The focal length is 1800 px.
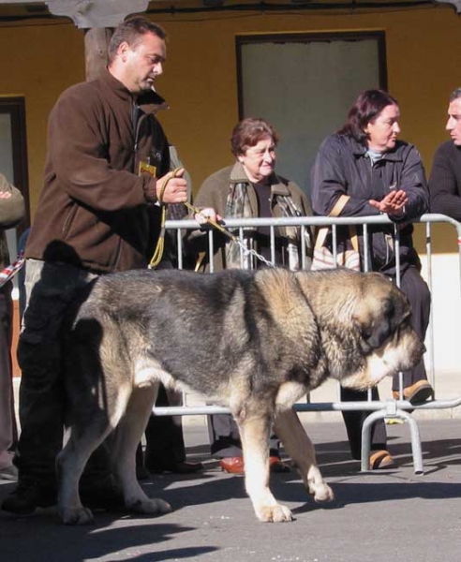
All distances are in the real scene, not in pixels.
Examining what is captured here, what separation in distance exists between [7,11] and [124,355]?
32.1 ft

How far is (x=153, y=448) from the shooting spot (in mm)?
10738

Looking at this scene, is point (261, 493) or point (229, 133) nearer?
point (261, 493)

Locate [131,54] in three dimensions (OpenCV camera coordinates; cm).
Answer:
(-47, -108, 865)

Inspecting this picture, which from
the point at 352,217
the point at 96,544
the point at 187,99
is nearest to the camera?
the point at 96,544

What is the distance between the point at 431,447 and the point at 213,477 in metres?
2.33

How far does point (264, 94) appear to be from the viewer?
18088 mm

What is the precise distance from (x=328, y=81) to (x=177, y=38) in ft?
5.30

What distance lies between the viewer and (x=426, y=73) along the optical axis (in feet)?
58.3

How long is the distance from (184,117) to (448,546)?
1053 cm

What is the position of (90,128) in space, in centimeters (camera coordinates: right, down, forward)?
(-66, -71, 845)

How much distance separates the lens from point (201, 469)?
1087cm

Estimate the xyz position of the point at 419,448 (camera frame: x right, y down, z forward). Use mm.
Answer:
(1086, 962, 10380)

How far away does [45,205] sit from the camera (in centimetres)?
862

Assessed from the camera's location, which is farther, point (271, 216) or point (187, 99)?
point (187, 99)

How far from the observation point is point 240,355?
828 cm

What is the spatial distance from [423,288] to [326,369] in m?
2.47

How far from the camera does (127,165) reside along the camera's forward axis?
28.6ft

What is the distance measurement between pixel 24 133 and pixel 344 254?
7.73 metres

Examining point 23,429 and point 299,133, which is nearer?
point 23,429

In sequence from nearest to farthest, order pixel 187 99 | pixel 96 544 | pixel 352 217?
pixel 96 544 → pixel 352 217 → pixel 187 99

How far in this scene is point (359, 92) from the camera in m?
18.1

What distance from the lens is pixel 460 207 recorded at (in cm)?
1126
